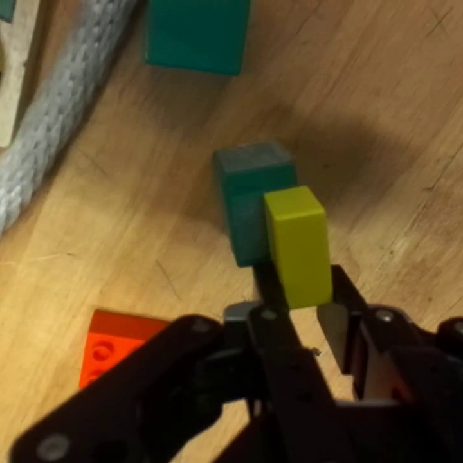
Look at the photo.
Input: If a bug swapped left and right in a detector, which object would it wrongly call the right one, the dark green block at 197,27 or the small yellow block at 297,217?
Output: the dark green block
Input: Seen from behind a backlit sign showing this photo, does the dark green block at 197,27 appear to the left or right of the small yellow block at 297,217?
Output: right
